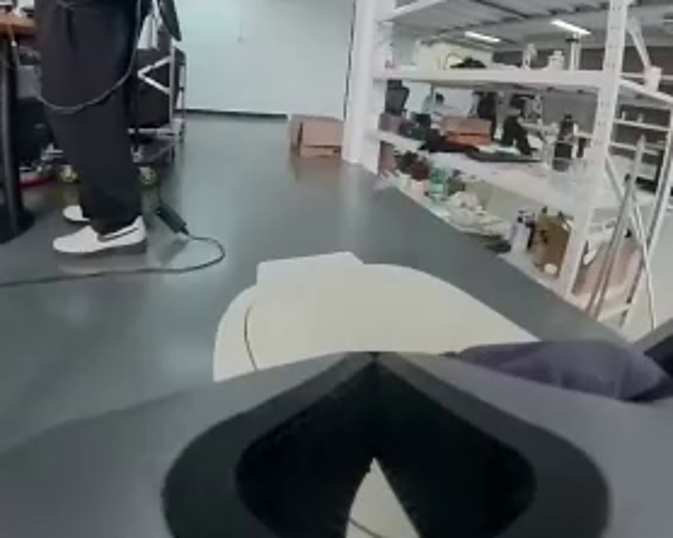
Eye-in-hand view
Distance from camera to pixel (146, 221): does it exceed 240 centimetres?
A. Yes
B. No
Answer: B.
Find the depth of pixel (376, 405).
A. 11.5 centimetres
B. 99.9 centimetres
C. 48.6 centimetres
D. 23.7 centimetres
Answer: A.
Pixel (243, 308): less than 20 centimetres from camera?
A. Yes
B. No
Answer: B.
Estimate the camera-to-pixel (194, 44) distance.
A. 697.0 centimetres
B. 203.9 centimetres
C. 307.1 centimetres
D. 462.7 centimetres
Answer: D.
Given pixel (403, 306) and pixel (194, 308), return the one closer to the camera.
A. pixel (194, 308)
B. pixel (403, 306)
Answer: B.
